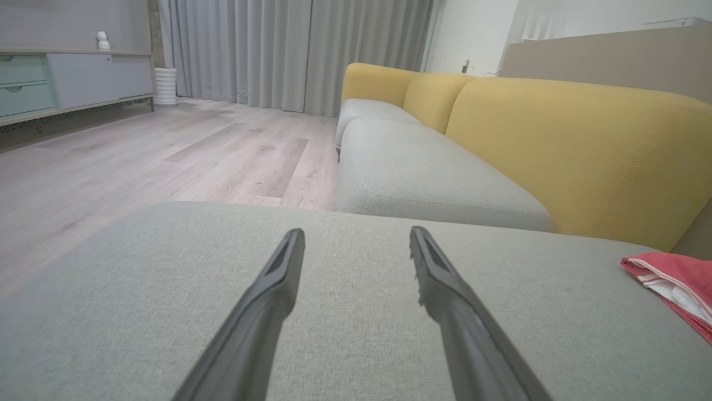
(1) So how far away from us is pixel column 202, row 177 in this picture?
(a) 353.2 cm
(b) 220.6 cm
(c) 137.7 cm
(d) 86.0 cm
Solution: c
(2) Between pixel column 401, row 233 and pixel column 312, row 192, which is at greater depth?
(a) pixel column 401, row 233
(b) pixel column 312, row 192
Solution: b
(3) Next: pixel column 58, row 205 or pixel column 614, row 189, which is closer to the camera?
(a) pixel column 58, row 205
(b) pixel column 614, row 189
Solution: b
(4) How far from the camera would you say pixel column 593, row 216 is?
(a) 46.8 cm
(b) 67.3 cm
Solution: b
(5) In the actual world, pixel column 401, row 233 is how far from pixel column 58, row 205?
(a) 87.7 cm
(b) 132.9 cm
(c) 201.6 cm
(d) 57.8 cm
Solution: b
